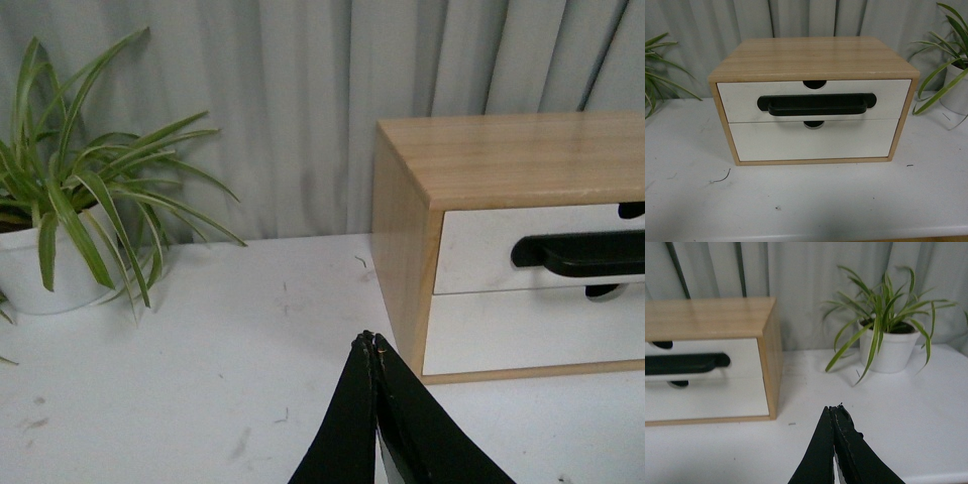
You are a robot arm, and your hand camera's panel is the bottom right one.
**Question:** what is distance of the white pot at (886, 351) to the camera
(in centimetres)
**Answer:** 53.3 cm

**Question:** what depth is the point at (655, 432) at
(in centimetres)
**Answer:** 41.8 cm

**Question:** How much greater is the camera distance to the point at (875, 386) than to the point at (699, 465) in centimetres?
**Answer:** 17.5 cm

**Question:** Find the distance between the white pot at (886, 351) and the point at (881, 470). (in centimetres)
**Answer:** 51.3 cm

**Question:** Please report the distance between the lens and the point at (717, 422). (in centimetres)
**Answer:** 43.5 cm

**Question:** What's the additional depth of the point at (854, 282) compared with the point at (881, 470) in centimetres?
**Answer:** 52.8 cm

**Question:** Find the real distance, not the image one, between the point at (875, 386) and the point at (854, 282). (in centimetres)
**Answer:** 31.0 cm

